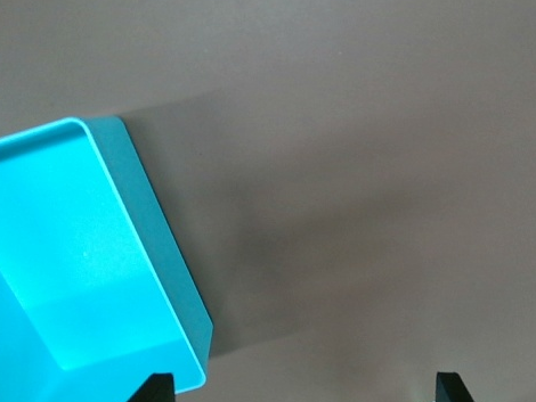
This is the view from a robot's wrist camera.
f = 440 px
- the teal bin located at column 159, row 243 side relative to gripper (left/right): left
- fingers to the teal bin located at column 159, row 243 forward along the approach axis (centimetres): 33
